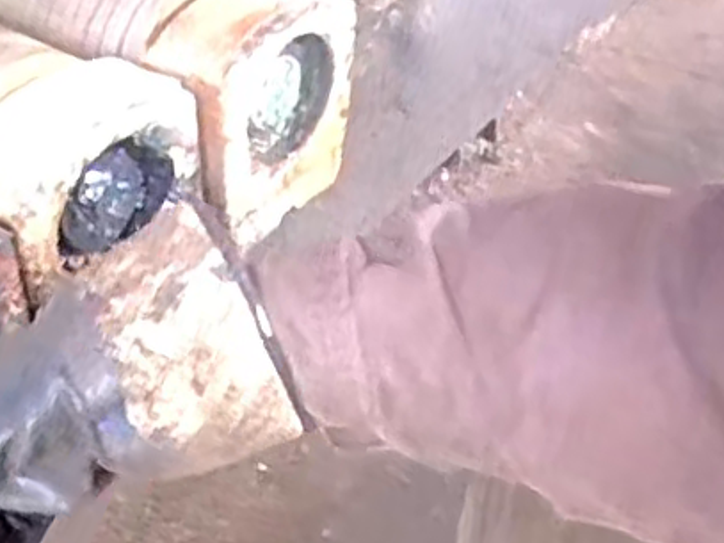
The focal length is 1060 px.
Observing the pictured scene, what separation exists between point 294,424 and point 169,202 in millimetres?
320

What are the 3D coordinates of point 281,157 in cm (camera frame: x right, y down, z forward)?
(-6.2, -8.8, 82.0)

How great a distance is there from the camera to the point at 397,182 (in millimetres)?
1285

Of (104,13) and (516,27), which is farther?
(516,27)

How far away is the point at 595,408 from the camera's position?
378mm

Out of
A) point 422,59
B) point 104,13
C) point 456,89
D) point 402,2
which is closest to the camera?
point 104,13

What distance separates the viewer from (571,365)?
0.382 metres

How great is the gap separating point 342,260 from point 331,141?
43.5 centimetres

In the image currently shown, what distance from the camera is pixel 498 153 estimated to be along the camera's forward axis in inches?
58.59

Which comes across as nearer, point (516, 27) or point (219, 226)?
point (219, 226)

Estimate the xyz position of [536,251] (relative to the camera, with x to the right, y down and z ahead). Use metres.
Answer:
(0.065, -0.008, 0.402)

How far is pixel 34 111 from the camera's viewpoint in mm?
614

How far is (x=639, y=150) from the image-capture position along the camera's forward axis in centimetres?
149.4

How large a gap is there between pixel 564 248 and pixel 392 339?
0.240 ft

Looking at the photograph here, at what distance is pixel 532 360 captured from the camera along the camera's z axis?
0.389m

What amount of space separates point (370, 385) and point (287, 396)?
3.5 centimetres

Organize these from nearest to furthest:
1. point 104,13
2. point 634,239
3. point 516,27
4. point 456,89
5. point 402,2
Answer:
point 634,239, point 104,13, point 402,2, point 456,89, point 516,27

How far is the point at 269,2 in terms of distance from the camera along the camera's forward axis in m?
0.742

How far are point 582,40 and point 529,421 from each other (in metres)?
1.457

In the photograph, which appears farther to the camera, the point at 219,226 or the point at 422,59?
the point at 422,59

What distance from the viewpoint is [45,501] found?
438 millimetres

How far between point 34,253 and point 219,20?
0.218m

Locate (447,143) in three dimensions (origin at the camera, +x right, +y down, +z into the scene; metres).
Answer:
(0.110, -0.166, 1.376)
